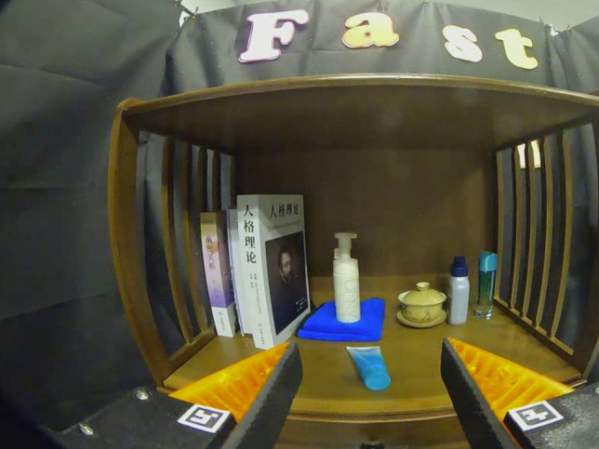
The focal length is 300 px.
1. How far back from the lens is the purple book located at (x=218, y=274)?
The purple book located at (x=218, y=274) sits 46.8 cm from the camera.
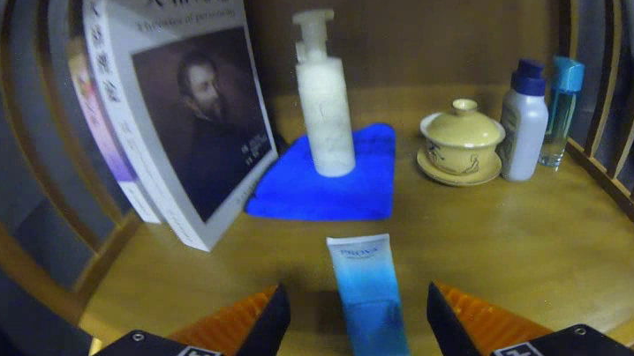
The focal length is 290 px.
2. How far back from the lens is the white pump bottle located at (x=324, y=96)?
The white pump bottle located at (x=324, y=96) sits 23.8 cm from the camera.
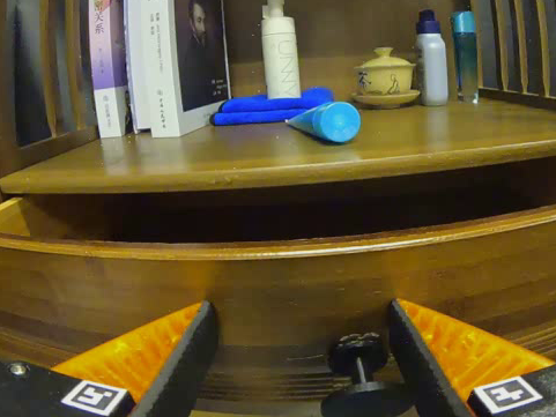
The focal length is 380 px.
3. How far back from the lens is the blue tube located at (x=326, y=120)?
The blue tube located at (x=326, y=120) sits 27.3 cm from the camera.
